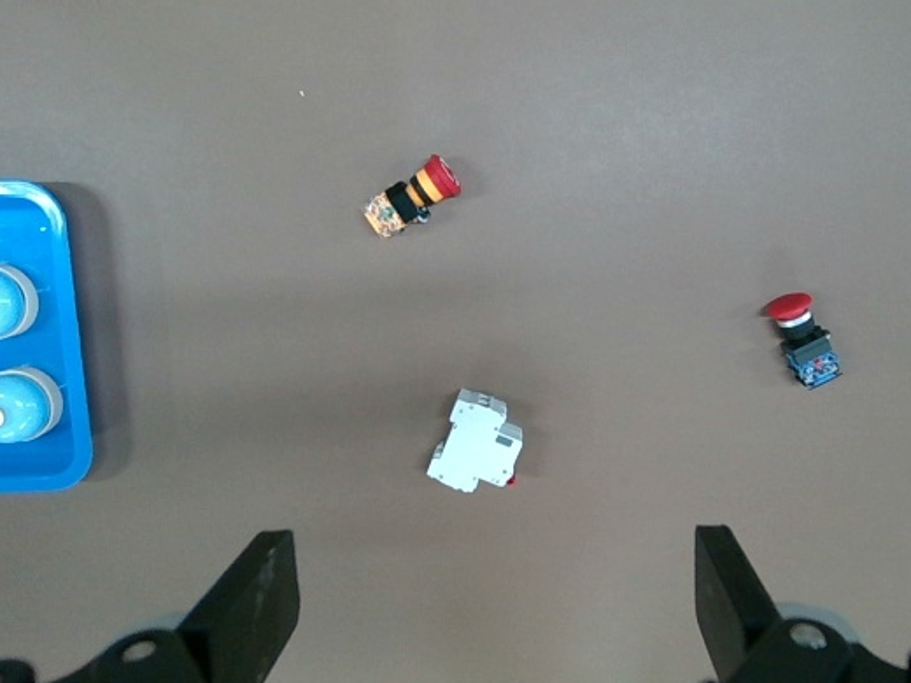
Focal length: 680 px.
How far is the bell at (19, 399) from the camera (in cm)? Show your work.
Physical size ≈ 6.1 cm
Edges: (19, 368), (19, 442)
Size in the image = 442 − 368 = 74 px
Depth = focal length × physical size ÷ size in the image = 680 × 6.1 ÷ 74 = 56.1 cm
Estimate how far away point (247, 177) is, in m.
0.572
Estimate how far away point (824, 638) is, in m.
0.102
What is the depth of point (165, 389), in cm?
59.8
